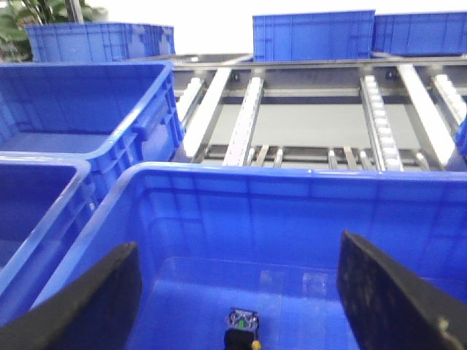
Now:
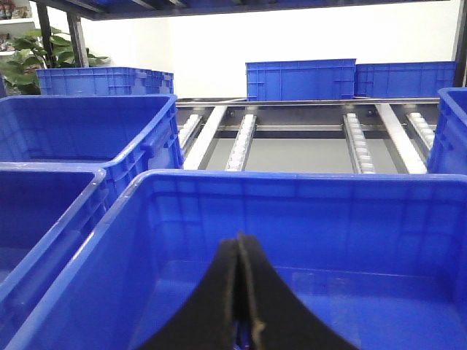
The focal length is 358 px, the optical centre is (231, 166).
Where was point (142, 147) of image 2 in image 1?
[134, 129]
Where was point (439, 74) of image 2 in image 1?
[465, 26]
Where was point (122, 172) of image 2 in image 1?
[111, 161]
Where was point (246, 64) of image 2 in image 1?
[253, 17]
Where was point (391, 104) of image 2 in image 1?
[415, 66]
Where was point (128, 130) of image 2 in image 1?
[122, 102]
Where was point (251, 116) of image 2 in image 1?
[258, 79]
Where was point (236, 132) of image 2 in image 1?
[241, 98]
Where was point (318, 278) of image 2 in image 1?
[332, 280]
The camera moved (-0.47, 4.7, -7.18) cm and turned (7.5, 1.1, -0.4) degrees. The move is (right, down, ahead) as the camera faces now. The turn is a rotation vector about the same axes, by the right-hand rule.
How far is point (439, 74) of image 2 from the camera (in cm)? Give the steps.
In image 1: (465, 26)
Lens distortion: small
Without the rotation = (465, 26) rotated by (-7.5, -1.1, 0.4) degrees = (447, 80)
Shift in x = 447 - 439 = 8 px, too small to triangulate
Estimated depth ~ 162.6 cm
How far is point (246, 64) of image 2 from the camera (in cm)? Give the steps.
In image 1: (253, 17)
Lens distortion: small
Without the rotation = (253, 17) rotated by (-7.5, -1.1, 0.4) degrees = (246, 70)
Shift in y = 70 - 64 = 6 px, too small to triangulate
Estimated depth ~ 144.9 cm
